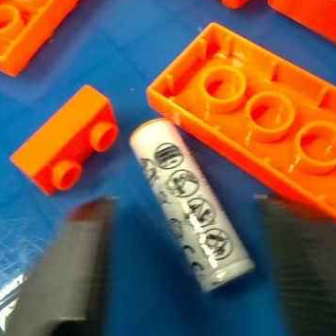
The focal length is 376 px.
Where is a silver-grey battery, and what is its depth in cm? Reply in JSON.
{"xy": [192, 207], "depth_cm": 9.8}
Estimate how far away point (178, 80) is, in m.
0.119
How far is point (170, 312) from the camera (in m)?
0.100
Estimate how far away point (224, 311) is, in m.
0.098
